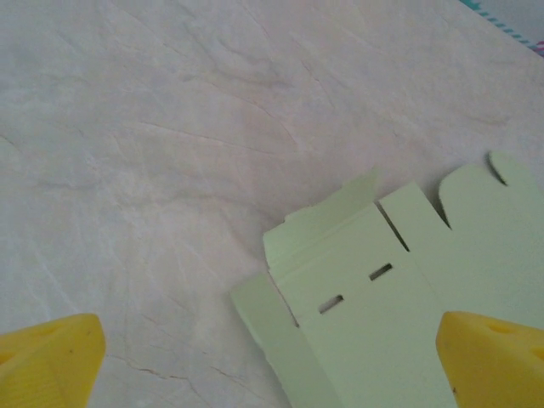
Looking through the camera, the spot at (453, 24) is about thirty-seven centimetres away.
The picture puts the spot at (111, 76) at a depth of twenty-four centimetres.
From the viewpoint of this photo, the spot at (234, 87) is twenty-seven centimetres away.
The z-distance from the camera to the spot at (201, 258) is twenty-two centimetres.
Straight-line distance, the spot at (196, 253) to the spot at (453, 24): thirty-seven centimetres.
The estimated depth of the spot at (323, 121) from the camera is twenty-eight centimetres.
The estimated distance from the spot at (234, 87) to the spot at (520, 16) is thirty-seven centimetres.
